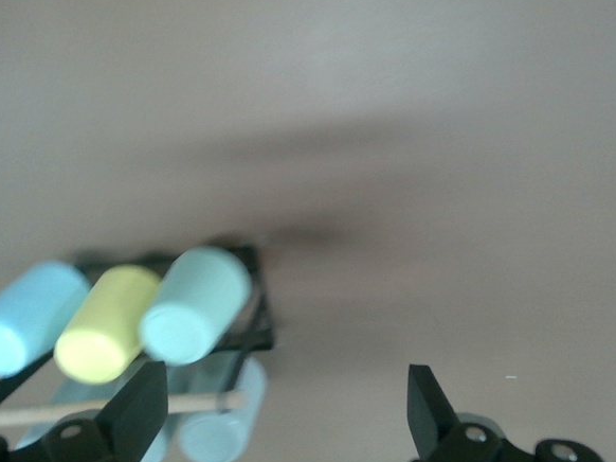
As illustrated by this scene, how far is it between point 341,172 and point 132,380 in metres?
0.329

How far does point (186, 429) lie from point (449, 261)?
0.316m

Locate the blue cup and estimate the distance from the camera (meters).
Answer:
[24, 318], 0.350 meters

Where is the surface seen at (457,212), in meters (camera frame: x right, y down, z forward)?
(0.161, -0.020, 0.436)

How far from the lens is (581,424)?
51.8 centimetres

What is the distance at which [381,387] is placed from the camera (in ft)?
1.701

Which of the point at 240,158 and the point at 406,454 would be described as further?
the point at 406,454

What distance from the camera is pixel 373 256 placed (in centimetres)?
46.0

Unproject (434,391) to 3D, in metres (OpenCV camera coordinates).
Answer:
(0.039, 0.050, 0.126)

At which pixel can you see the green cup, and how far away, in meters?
(194, 303), 0.338 meters

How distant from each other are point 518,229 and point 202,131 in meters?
0.353

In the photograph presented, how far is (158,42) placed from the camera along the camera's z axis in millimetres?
400

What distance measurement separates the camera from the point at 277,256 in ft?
1.534

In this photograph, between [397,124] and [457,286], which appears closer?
[397,124]

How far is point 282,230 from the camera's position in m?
0.457

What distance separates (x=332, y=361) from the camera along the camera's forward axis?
0.510 meters

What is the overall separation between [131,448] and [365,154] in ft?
1.150

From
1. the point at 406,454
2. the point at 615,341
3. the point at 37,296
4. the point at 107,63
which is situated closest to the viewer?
the point at 37,296

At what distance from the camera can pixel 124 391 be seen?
0.128m

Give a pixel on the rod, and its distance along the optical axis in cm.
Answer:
(197, 403), 32.8 cm
